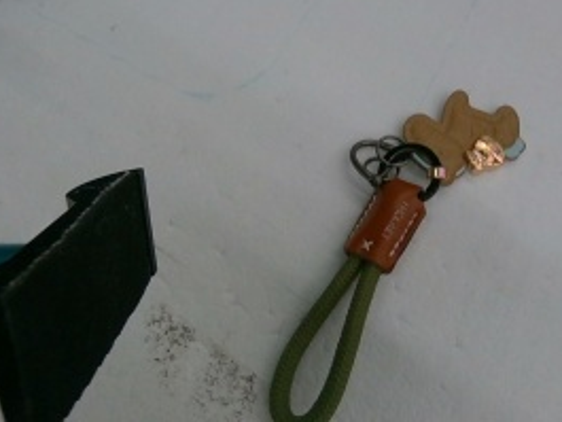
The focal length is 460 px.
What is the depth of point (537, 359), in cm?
18.2
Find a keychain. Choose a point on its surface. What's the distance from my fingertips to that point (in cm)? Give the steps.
Where the fingertips would meet: pixel (354, 193), depth ≈ 11.2 cm
Keychain: pixel (471, 132), depth ≈ 21.2 cm
Ahead = object depth - fingertip depth = 21.2 - 11.2 = 10.0 cm
Right of the fingertips ≈ 6.2 cm
Down from the fingertips ≈ -2.2 cm
Straight-line distance = √(ahead² + right² + down²) = √(10.0² + 6.2² + (-2.2)²) = 12.0 cm
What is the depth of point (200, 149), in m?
0.203
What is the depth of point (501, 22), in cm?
24.7
